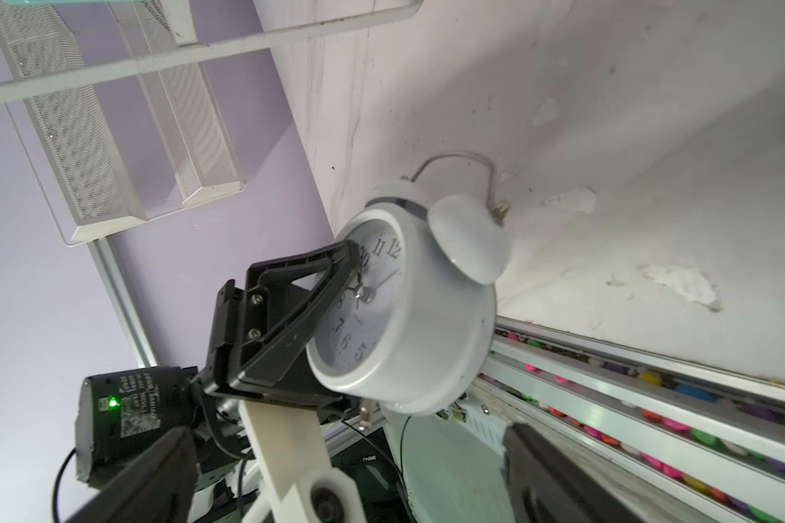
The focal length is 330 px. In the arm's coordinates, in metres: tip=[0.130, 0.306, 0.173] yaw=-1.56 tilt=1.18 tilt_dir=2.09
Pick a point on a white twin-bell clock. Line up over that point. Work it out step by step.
White twin-bell clock: pixel (420, 358)
Going straight down, the gripper lands at: (699, 249)
Error right in the picture: about -0.014 m
Error up in the picture: about -0.010 m
Picture right, in the arm's axes = (cos(yaw), sin(yaw)) = (cos(-1.56), sin(-1.56)) = (0.011, -1.000)
Picture up, in the arm's axes = (-sin(yaw), cos(yaw)) = (1.000, 0.011)
Move = error right * picture right + error up * picture up = -0.014 * (0.011, -1.000) + (-0.010) * (1.000, 0.011) = (-0.010, 0.014) m
New position = tip + move = (0.130, 0.306) + (-0.010, 0.014) = (0.120, 0.320) m
Length of the move = sqrt((-0.010)^2 + 0.014^2) = 0.017 m
Already lined up (within 0.02 m)? 0.017 < 0.02, so yes
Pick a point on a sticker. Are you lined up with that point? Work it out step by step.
Sticker: pixel (139, 396)
Going straight down, the gripper lands at: (699, 249)
Error right in the picture: about -0.088 m
Error up in the picture: about -0.099 m
Picture right, in the arm's axes = (cos(yaw), sin(yaw)) = (cos(-1.56), sin(-1.56)) = (0.011, -1.000)
Picture up, in the arm's axes = (-sin(yaw), cos(yaw)) = (1.000, 0.011)
Move = error right * picture right + error up * picture up = -0.088 * (0.011, -1.000) + (-0.099) * (1.000, 0.011) = (-0.100, 0.087) m
New position = tip + move = (0.130, 0.306) + (-0.100, 0.087) = (0.030, 0.393) m
Length of the move = sqrt((-0.100)^2 + 0.087^2) = 0.133 m
Lined up (within 0.02 m)? 0.133 >= 0.02, so no
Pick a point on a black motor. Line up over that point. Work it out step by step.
Black motor: pixel (98, 441)
Going straight down, the gripper lands at: (699, 249)
Error right in the picture: about -0.071 m
Error up in the picture: about -0.093 m
Picture right, in the arm's axes = (cos(yaw), sin(yaw)) = (cos(-1.56), sin(-1.56)) = (0.011, -1.000)
Picture up, in the arm's axes = (-sin(yaw), cos(yaw)) = (1.000, 0.011)
Move = error right * picture right + error up * picture up = -0.071 * (0.011, -1.000) + (-0.093) * (1.000, 0.011) = (-0.094, 0.070) m
New position = tip + move = (0.130, 0.306) + (-0.094, 0.070) = (0.036, 0.376) m
Length of the move = sqrt((-0.094)^2 + 0.070^2) = 0.117 m
Already lined up (within 0.02 m)? 0.117 >= 0.02, so no
